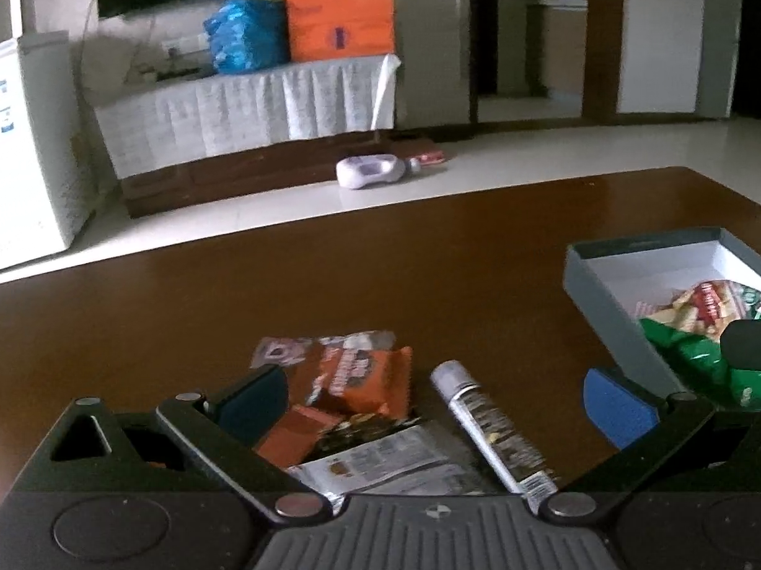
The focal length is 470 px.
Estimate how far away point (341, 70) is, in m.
1.67
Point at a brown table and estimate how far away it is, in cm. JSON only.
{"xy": [366, 266], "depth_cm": 40.6}
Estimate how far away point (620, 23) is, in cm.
245.8
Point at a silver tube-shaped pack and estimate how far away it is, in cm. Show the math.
Pixel: (490, 428)
Edge pixels: (476, 449), (512, 422)
Apparent size = √((512 − 476)² + (449 − 422)²) = 45 px
Actual size ≈ 2.3 cm
Distance = focal length × actual size / apparent size = 470 × 2.3 / 45 = 24.0 cm
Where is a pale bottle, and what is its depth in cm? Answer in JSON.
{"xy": [372, 170], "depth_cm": 178.1}
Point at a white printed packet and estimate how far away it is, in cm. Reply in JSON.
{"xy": [385, 465], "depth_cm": 20.2}
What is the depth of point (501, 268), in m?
0.40
